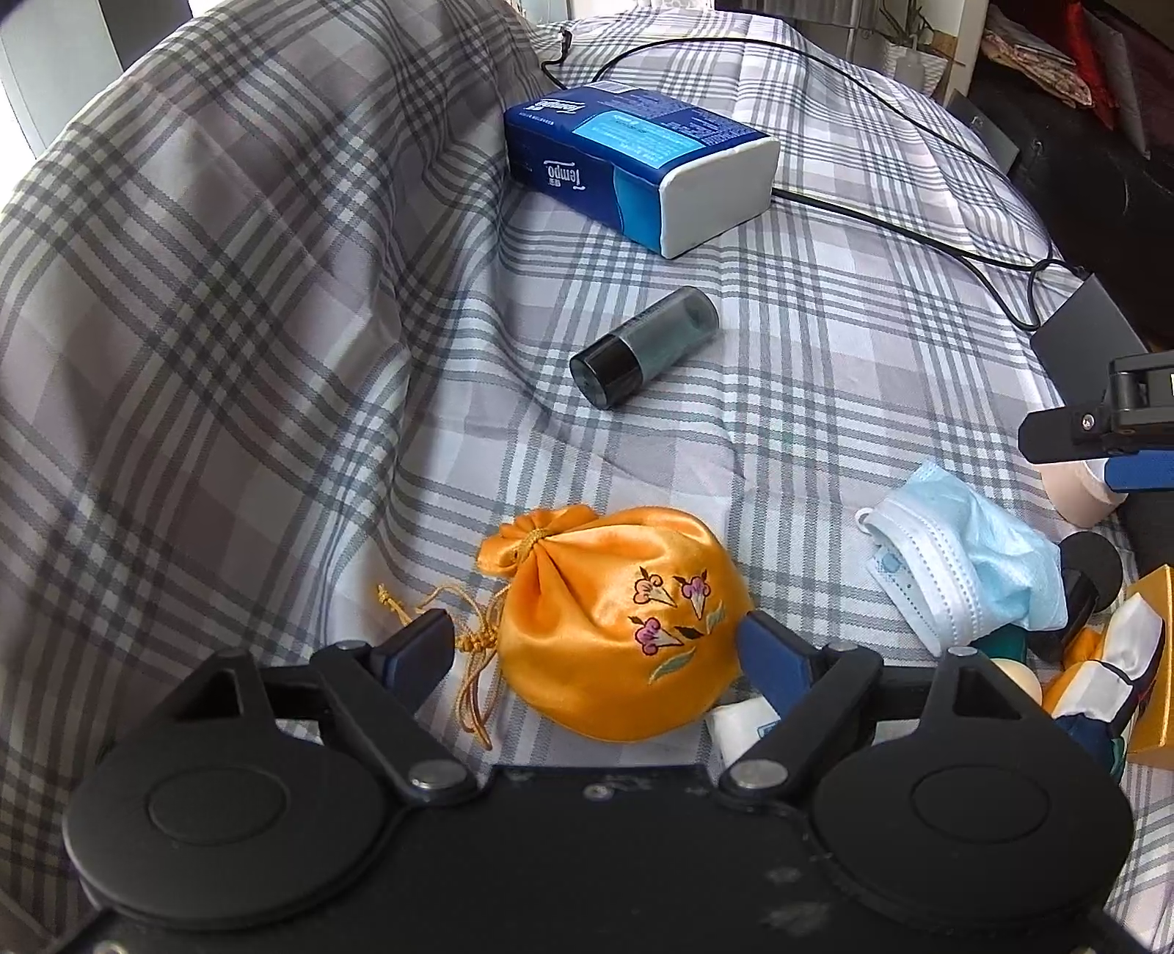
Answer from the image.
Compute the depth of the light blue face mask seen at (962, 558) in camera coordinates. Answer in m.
~0.137 meters.

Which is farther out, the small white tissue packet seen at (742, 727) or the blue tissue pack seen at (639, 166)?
The blue tissue pack.

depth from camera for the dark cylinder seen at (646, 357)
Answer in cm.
~22.9 centimeters.

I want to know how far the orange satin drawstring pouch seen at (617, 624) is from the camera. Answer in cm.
~14.1 centimeters.

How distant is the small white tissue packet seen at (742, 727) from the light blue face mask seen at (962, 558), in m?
~0.082 meters.

